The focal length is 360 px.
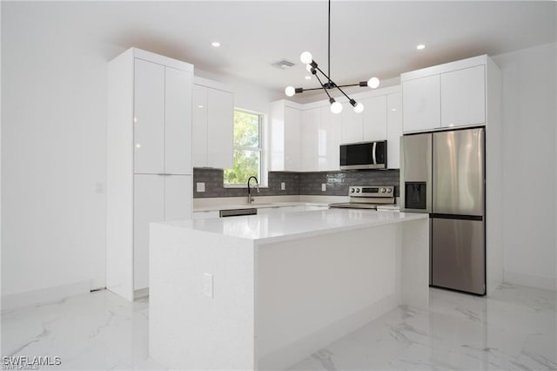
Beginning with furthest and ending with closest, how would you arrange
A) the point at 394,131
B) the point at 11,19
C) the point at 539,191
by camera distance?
the point at 394,131, the point at 539,191, the point at 11,19

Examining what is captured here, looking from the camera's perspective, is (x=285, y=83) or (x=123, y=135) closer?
(x=123, y=135)

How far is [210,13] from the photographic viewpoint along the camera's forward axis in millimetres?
3154

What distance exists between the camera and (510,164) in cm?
407

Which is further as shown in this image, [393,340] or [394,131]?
[394,131]

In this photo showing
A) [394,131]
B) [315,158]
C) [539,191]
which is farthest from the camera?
[315,158]

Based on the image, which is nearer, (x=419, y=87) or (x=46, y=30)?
(x=46, y=30)

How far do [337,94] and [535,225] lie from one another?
3.14m

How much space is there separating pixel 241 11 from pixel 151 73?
111 cm

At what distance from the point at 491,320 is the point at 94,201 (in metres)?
3.83

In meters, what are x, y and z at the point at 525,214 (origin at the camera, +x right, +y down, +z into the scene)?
(2.74, 0.32, 3.99)

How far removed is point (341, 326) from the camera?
2.65m

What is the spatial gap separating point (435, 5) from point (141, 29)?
8.78 feet

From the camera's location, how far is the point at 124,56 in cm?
353

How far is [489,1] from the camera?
2938mm

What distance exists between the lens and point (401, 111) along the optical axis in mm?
4254

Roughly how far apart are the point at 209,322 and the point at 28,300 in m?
2.34

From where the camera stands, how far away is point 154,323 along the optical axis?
2.26 m

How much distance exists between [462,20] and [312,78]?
2.10 meters

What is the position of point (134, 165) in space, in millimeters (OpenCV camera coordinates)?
(-1373, -187, 3422)

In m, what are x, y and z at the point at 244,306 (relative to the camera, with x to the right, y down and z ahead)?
(-0.16, 0.58, 1.71)

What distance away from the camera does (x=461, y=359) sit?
90.0 inches

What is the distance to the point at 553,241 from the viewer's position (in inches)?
151
